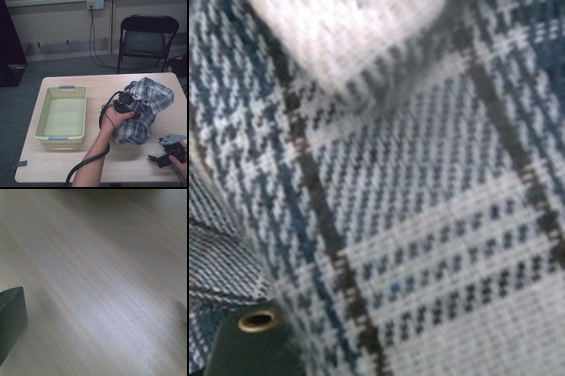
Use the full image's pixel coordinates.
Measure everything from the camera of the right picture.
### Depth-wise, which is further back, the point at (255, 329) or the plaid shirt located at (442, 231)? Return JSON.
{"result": "point at (255, 329)"}

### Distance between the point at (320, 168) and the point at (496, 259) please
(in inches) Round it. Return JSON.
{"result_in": 1}

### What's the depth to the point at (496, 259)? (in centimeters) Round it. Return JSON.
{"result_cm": 6}

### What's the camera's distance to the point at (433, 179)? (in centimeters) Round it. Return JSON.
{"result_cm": 6}

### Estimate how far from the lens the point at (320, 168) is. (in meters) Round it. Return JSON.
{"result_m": 0.06}

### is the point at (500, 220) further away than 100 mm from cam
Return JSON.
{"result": false}

